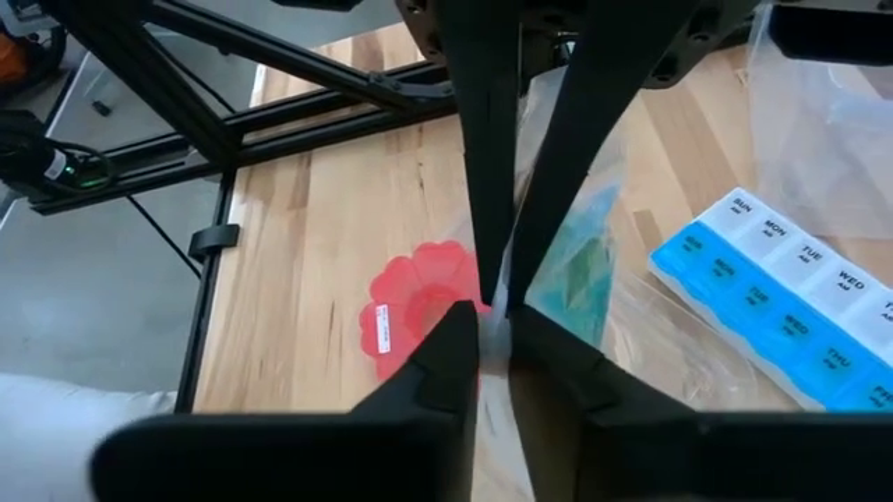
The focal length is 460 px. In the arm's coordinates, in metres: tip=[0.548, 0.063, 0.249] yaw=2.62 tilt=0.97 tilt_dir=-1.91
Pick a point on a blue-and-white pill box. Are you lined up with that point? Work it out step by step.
Blue-and-white pill box: pixel (796, 306)
Spot straight below the gripper: (551, 470)
Gap right in the picture ~ 0.168 m
Gap up in the picture ~ 0.085 m
Picture right, in the arm's axes = (cos(yaw), sin(yaw)) = (cos(2.62), sin(2.62)) = (-0.867, 0.498)
Picture up, in the arm's axes = (-sin(yaw), cos(yaw)) = (-0.498, -0.867)
Move = gap right * picture right + gap up * picture up = 0.168 * (-0.867, 0.498) + 0.085 * (-0.498, -0.867) = (-0.188, 0.010) m
New position = tip + move = (0.548, 0.063) + (-0.188, 0.010) = (0.360, 0.073) m
Distance to move = sqrt((-0.188)**2 + 0.010**2) = 0.188 m
Lined up (within 0.02 m)? 0.188 >= 0.02, so no
